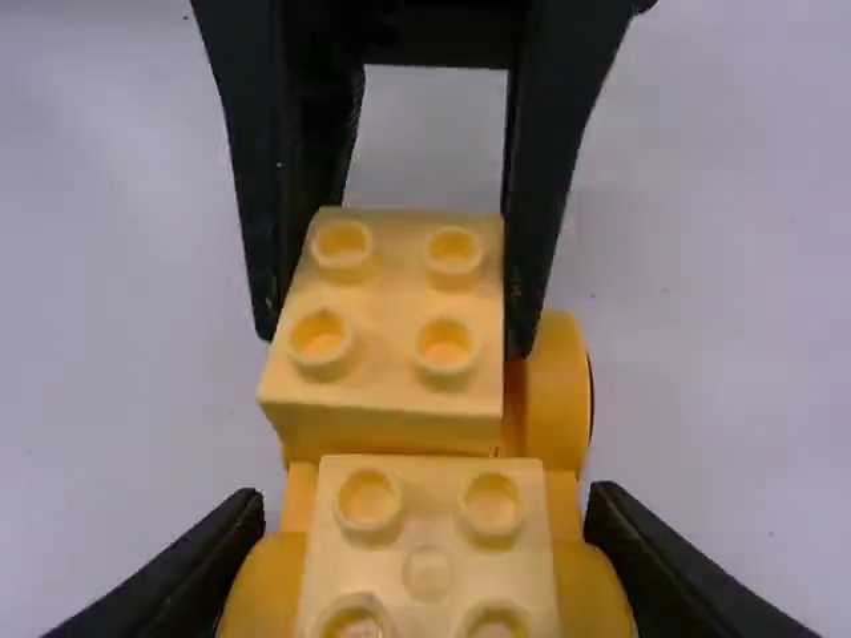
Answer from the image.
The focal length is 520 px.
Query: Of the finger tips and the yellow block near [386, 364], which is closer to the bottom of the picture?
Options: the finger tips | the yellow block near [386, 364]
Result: the finger tips
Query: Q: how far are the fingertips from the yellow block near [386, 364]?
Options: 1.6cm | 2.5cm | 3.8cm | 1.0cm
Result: 3.8cm
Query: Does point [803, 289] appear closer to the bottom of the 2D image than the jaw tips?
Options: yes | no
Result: no
